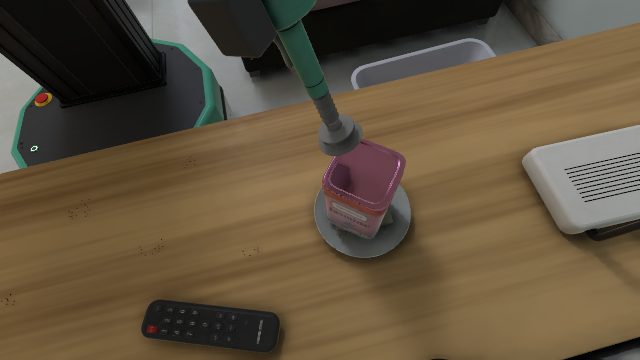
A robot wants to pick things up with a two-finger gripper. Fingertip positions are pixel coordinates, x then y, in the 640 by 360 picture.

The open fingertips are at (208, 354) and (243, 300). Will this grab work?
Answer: Yes

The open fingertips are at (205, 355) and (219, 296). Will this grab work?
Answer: Yes

